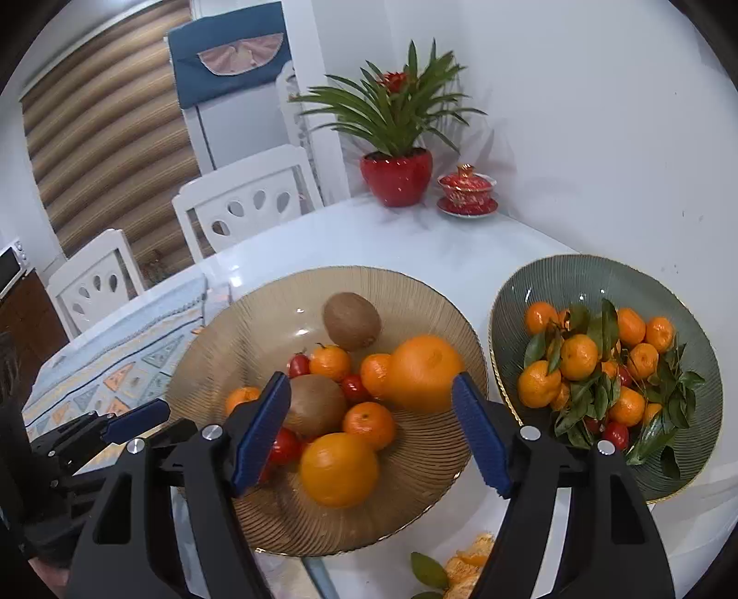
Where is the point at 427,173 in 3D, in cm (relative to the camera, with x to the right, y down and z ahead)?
(12.0, -27.0, 53.4)

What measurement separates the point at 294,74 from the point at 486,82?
57.1 cm

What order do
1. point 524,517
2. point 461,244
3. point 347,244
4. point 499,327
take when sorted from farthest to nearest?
point 347,244, point 461,244, point 499,327, point 524,517

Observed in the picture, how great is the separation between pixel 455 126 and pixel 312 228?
1.255ft

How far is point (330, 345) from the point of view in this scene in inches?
10.63

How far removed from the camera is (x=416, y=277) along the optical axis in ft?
1.286

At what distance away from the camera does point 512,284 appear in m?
0.246

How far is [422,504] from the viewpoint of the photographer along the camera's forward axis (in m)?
0.132

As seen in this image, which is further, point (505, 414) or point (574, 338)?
point (574, 338)

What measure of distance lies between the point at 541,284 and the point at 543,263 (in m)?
0.023

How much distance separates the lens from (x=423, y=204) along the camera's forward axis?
0.591 meters

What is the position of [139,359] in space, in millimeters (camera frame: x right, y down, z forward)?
(-346, 83, 319)

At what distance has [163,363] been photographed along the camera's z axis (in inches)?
12.23

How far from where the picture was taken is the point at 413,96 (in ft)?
1.389

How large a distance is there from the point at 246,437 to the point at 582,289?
0.339m

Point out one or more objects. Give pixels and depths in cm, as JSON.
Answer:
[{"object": "large orange", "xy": [338, 469], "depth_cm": 15.7}, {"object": "white table", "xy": [369, 231], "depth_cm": 52.2}, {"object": "green bowl", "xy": [576, 277], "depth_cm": 25.9}]

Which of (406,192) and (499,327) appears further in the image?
(406,192)

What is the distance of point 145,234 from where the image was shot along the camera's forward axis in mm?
1363
